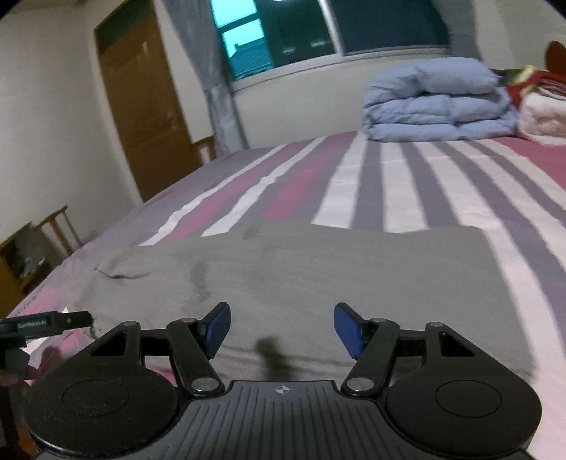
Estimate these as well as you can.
[INFO] the spot at x=349, y=116 range from camera (meters): 1.55
[INFO] distance to the spot at x=488, y=268 minus distance to the spot at x=283, y=397 (meters): 0.14
[INFO] distance camera to the spot at x=321, y=147 (meters): 0.93
[INFO] the spot at x=105, y=131 range from camera (meters): 1.99
